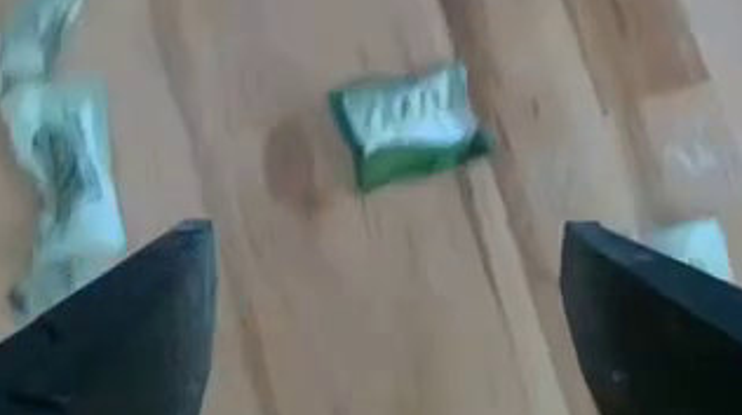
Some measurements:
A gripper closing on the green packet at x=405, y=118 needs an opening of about 4.5 centimeters.
